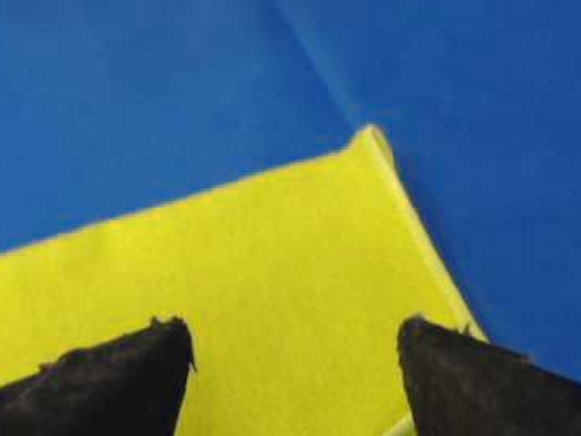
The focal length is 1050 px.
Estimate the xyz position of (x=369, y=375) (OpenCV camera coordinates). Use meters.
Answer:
(0.029, 0.058, 0.379)

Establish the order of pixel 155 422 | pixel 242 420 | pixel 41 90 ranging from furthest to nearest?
pixel 41 90 > pixel 242 420 > pixel 155 422

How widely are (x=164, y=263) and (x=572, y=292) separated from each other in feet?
0.52

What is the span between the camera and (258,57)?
1.636 ft

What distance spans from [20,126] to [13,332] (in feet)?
0.40

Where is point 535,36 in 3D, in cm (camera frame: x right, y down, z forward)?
(11.4, -8.5, 49.4)

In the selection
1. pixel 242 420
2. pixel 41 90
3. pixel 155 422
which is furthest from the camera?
pixel 41 90

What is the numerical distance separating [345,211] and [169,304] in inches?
3.23

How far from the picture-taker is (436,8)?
1.679 ft

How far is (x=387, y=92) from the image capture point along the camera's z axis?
1.565 feet

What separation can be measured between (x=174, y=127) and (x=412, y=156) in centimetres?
10.7

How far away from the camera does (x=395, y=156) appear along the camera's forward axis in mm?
451

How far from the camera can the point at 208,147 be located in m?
0.46

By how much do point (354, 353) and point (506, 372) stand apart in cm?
26.8

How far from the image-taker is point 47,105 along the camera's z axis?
1.601 feet

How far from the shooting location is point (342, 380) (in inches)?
14.89

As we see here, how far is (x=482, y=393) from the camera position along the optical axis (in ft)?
0.37

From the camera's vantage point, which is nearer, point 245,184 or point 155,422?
point 155,422

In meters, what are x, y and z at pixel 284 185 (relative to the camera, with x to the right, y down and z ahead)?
(-0.003, -0.013, 0.442)

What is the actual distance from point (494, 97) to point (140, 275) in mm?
178

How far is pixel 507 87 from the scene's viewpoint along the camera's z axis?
473 millimetres

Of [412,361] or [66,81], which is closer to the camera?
[412,361]

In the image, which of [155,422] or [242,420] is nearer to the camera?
[155,422]
